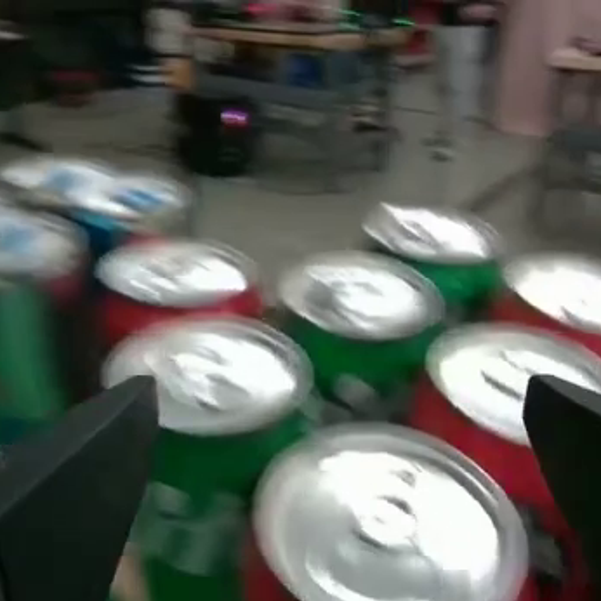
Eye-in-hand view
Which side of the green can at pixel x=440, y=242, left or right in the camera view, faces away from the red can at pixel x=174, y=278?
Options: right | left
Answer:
right
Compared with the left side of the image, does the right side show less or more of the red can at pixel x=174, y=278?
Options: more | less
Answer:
less
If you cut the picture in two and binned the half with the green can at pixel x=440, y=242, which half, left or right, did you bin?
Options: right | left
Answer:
right
